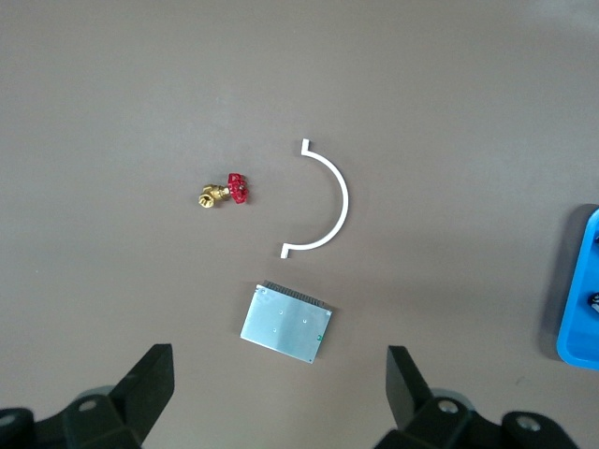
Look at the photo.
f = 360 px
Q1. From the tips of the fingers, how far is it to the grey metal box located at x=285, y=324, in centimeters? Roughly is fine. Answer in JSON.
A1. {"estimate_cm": 44}

